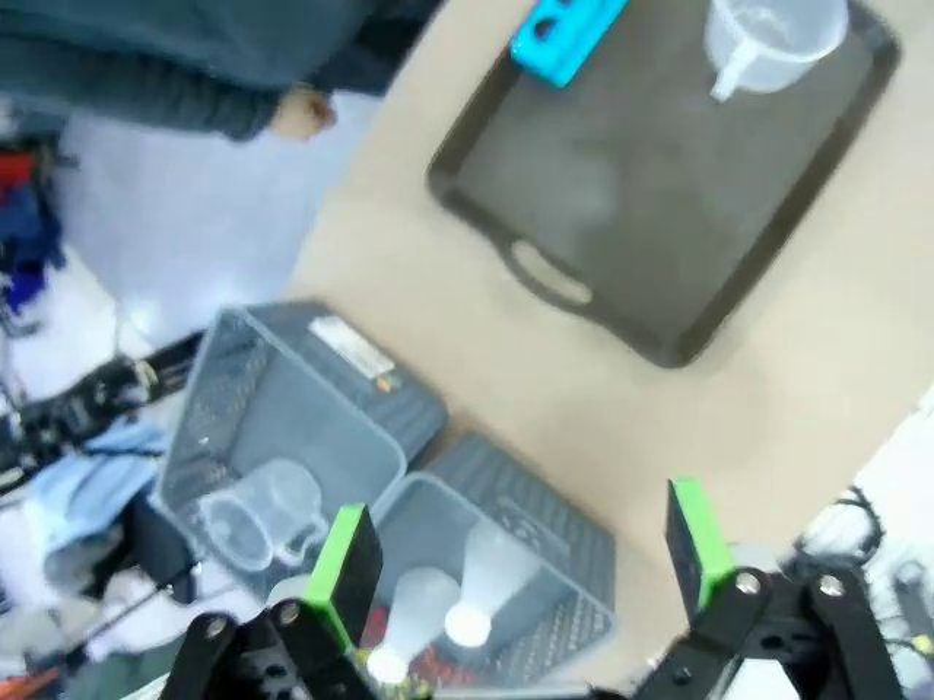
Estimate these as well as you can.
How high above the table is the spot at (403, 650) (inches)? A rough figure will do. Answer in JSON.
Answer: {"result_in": 5}
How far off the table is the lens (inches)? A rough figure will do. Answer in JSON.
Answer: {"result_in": 19}
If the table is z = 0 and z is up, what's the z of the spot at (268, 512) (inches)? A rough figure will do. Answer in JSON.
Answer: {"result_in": 4}
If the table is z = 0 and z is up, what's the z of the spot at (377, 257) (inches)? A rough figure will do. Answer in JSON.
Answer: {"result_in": 0}
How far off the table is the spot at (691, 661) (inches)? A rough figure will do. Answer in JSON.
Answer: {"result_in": 16}
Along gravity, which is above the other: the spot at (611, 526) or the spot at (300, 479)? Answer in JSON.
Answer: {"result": "spot at (300, 479)"}
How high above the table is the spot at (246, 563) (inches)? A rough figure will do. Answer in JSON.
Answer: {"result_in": 5}
